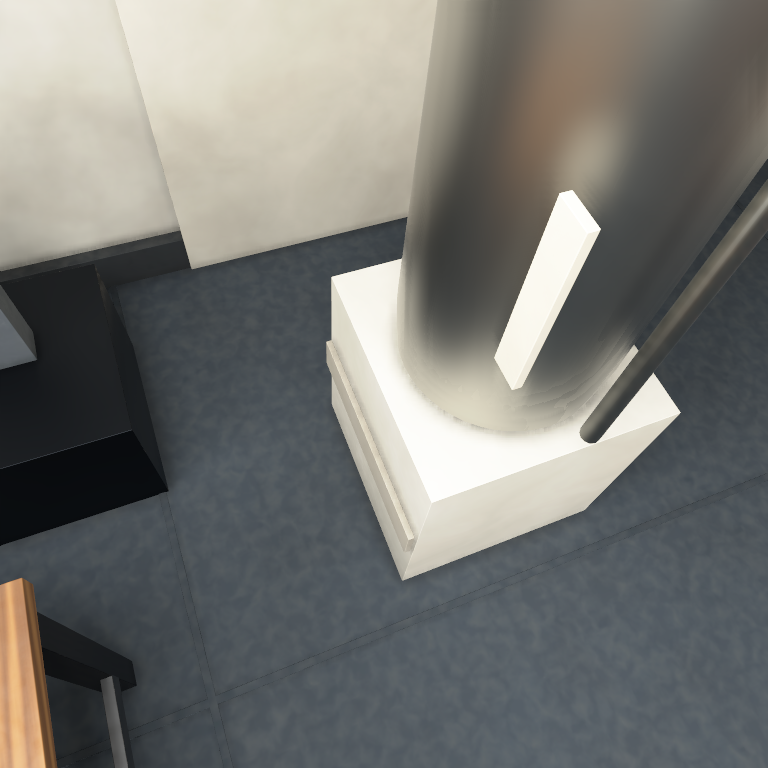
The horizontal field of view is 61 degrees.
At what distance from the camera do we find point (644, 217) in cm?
89.8

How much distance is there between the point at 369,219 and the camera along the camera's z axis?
8.912 ft

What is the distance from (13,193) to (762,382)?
2724 millimetres

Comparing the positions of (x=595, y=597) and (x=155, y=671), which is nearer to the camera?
(x=155, y=671)

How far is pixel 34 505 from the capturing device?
186.3cm

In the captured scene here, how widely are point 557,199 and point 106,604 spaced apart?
1.755 metres

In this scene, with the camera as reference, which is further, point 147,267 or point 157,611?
point 147,267

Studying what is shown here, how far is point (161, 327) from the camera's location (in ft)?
7.961

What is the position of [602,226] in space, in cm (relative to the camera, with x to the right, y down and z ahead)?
(30.6, -22.0, 91.4)

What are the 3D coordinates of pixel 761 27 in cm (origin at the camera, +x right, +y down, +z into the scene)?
(38.5, -36.4, 66.7)

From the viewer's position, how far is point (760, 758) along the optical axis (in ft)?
6.031

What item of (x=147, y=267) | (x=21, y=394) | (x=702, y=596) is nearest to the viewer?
(x=21, y=394)

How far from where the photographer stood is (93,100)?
1.934 m

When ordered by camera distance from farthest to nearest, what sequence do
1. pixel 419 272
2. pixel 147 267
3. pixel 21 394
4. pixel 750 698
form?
pixel 147 267 > pixel 750 698 > pixel 21 394 > pixel 419 272

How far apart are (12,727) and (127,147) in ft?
5.604

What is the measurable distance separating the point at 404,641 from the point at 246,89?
5.706 feet

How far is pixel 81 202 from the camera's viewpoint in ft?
7.253

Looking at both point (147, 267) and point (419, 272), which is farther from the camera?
point (147, 267)

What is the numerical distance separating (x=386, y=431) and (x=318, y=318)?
97.8 cm

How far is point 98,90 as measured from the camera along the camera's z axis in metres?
1.915

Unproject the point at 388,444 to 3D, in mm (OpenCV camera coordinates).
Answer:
(11, 153, 1647)

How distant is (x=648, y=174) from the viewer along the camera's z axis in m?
0.831

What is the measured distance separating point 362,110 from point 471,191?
56.53 inches
